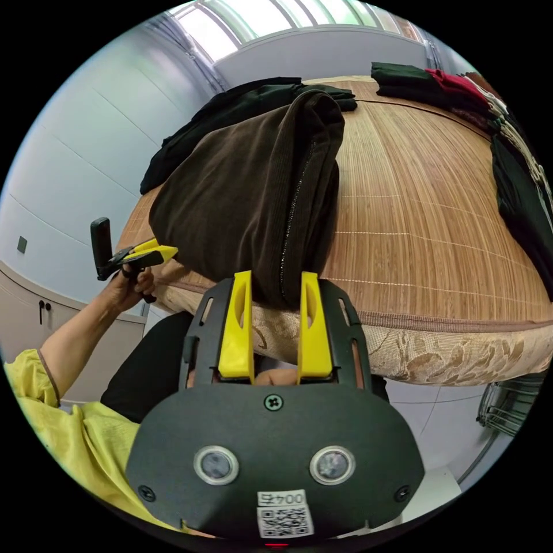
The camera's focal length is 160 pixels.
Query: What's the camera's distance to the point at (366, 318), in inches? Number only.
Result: 6.2
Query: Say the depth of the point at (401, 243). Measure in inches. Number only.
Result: 6.4
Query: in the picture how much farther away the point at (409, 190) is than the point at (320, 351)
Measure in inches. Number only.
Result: 4.3
